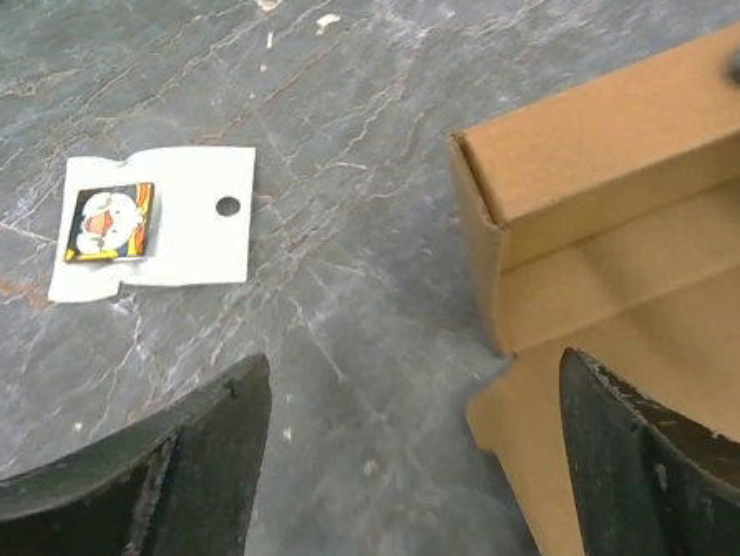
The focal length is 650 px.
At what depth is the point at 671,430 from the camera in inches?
3.73

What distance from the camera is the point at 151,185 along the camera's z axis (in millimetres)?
218

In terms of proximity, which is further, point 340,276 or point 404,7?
point 404,7

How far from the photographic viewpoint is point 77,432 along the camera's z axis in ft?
0.65

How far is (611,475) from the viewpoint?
0.11 metres

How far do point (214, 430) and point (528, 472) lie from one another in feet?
0.34

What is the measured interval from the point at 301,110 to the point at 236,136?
0.03 m

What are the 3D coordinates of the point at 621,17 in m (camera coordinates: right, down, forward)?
(0.096, -0.100, 0.243)

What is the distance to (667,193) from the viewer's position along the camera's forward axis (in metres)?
0.20

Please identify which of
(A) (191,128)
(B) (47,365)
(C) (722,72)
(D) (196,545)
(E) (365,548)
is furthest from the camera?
(A) (191,128)

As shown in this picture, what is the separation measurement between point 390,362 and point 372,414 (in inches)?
0.65

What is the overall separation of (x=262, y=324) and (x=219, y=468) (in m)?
0.10

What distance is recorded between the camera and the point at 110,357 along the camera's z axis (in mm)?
207

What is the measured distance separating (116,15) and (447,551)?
0.23 m

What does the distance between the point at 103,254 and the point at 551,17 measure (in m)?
0.18

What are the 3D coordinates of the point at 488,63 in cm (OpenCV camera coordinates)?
(4.4, -7.9, 23.9)

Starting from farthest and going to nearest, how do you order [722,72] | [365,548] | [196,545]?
[365,548], [722,72], [196,545]

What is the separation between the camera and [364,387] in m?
0.20

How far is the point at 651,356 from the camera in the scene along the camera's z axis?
0.621 ft

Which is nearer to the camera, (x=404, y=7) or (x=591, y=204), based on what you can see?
(x=591, y=204)

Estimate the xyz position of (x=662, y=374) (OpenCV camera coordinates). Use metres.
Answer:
(0.087, 0.029, 0.187)

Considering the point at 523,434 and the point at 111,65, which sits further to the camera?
the point at 111,65

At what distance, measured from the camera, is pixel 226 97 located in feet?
0.79
